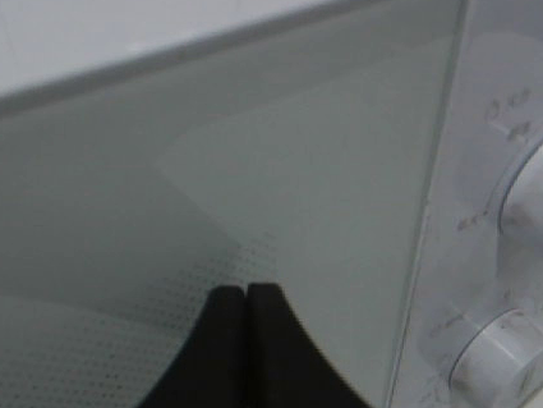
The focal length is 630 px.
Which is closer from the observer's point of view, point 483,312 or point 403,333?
point 403,333

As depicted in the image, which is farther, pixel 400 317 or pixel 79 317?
pixel 400 317

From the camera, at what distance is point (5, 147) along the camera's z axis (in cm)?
8.5

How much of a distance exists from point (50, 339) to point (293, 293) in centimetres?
5.5

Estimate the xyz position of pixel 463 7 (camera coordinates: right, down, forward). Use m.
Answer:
(0.037, -0.038, 0.123)

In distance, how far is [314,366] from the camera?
0.089 meters

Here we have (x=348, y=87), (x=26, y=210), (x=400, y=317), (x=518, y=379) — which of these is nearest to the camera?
(x=26, y=210)

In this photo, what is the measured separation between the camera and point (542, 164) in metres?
0.165

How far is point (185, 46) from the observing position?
9.3 cm

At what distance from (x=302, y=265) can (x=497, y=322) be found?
100mm

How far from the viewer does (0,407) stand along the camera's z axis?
0.108 meters

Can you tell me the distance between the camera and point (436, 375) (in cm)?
21.3

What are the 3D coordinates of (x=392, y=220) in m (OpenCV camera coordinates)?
(0.029, 0.004, 0.150)

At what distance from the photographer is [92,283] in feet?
0.346

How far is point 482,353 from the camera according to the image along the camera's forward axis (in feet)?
0.676

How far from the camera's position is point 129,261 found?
4.24 inches

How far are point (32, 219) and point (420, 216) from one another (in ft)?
0.314

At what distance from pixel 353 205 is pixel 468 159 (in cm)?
3.5

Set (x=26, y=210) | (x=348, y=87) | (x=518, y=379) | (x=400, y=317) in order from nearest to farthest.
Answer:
1. (x=26, y=210)
2. (x=348, y=87)
3. (x=400, y=317)
4. (x=518, y=379)

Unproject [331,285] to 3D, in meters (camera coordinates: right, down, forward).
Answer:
(0.014, 0.019, 0.149)

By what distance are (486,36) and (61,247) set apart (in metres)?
0.093

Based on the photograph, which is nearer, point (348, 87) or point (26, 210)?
point (26, 210)
